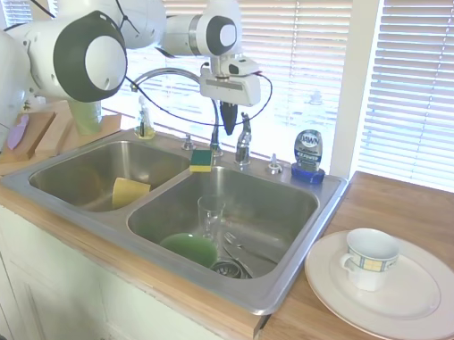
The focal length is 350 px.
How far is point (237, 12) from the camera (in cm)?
82.1
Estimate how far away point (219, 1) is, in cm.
79.7
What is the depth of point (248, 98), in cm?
84.5
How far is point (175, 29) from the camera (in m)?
0.79
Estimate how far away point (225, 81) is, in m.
0.89
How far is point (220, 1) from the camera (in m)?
0.80
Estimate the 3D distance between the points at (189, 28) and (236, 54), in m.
0.15
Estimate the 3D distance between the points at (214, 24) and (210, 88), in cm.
22.5
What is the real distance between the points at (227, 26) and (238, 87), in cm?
15.6
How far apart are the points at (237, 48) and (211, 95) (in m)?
0.15
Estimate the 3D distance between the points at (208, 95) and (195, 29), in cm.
23.3
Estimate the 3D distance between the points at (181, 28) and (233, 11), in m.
0.13
